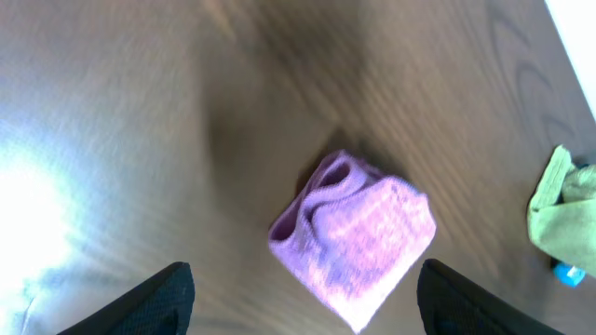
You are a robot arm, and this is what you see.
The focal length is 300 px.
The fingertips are 15.4cm off the table.
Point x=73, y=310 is 0.0cm above the table.
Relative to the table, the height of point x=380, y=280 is 4.0cm.
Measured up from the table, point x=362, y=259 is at 3.5cm.
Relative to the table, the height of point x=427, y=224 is 4.8cm.
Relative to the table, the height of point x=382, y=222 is 4.5cm.
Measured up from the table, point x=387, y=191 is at 5.7cm.
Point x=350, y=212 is 4.5cm above the table.
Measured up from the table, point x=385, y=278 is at 4.0cm.
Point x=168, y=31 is 0.0cm above the table.
